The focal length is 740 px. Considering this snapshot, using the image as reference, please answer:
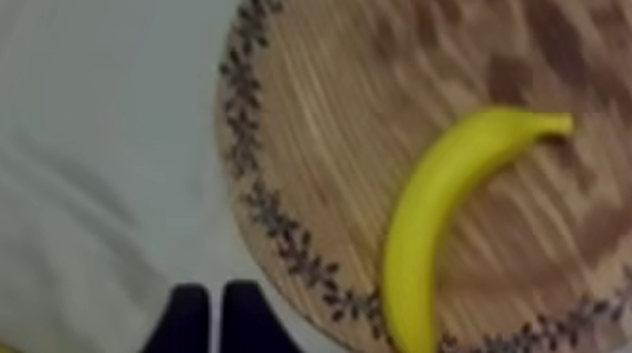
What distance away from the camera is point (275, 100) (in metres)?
0.47

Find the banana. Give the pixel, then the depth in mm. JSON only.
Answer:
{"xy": [419, 216], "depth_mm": 403}

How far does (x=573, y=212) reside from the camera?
0.42 meters

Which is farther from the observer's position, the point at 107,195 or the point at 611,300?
the point at 107,195

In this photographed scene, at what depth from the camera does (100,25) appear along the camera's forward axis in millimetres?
532

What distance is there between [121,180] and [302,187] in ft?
0.46

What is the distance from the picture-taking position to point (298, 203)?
0.46 metres

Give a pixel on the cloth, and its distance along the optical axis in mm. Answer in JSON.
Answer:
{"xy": [71, 100], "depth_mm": 534}

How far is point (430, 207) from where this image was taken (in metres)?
0.40

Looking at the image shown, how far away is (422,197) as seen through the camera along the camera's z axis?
1.324 ft

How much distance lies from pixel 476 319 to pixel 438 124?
0.12 m

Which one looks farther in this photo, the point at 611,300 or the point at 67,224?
the point at 67,224

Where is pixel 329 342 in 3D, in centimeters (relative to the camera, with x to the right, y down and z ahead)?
(1.0, 10.2, 45.0)

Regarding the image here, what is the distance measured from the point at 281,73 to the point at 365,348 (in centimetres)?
18.1

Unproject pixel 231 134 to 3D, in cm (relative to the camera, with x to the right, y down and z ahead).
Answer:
(-5.4, -2.7, 47.2)

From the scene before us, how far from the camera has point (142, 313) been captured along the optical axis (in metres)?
0.49

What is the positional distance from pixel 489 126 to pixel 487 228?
6.0cm

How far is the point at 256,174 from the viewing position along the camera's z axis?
46.5cm

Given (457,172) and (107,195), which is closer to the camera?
(457,172)
